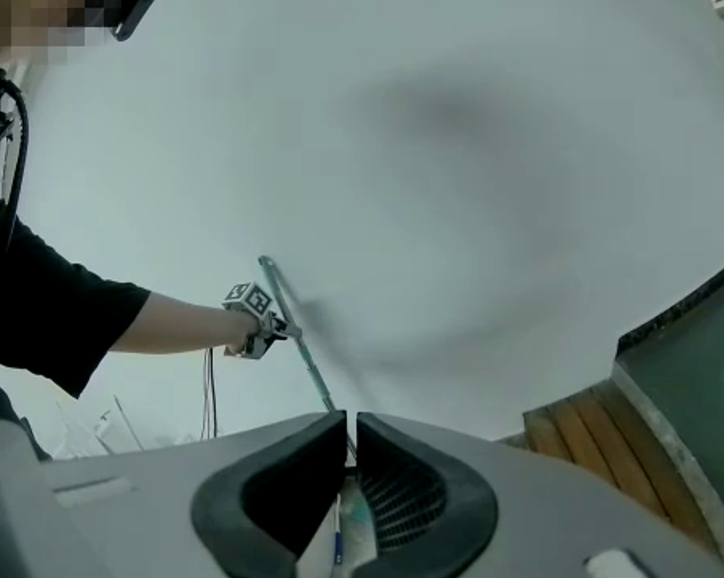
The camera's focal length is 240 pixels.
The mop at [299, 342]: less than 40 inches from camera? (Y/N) Y
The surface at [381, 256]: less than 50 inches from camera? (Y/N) Y
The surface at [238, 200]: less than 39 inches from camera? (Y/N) Y
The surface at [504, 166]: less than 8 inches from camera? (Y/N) N
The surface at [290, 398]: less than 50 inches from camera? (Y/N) Y
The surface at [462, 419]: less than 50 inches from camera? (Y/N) Y
